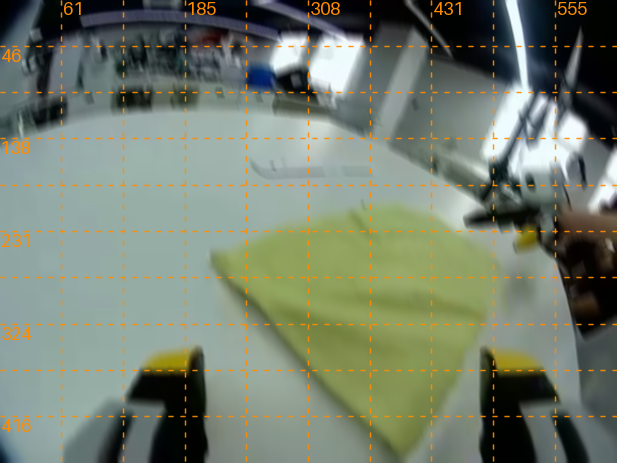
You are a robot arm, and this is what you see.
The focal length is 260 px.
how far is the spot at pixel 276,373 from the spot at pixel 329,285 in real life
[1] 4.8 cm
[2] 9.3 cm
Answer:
2
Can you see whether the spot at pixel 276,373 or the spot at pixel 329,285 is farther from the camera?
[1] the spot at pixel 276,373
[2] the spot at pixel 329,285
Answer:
2
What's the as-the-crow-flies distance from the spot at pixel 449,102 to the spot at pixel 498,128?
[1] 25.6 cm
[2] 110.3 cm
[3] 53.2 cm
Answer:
2
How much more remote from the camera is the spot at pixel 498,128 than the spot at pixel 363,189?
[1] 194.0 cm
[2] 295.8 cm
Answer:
2
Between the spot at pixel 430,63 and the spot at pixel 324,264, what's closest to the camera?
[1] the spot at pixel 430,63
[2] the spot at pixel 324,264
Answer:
2
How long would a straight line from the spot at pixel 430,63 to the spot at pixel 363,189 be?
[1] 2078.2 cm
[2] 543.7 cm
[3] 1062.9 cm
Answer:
2
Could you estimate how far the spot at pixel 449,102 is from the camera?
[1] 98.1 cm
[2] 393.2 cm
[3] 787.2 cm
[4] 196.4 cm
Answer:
2
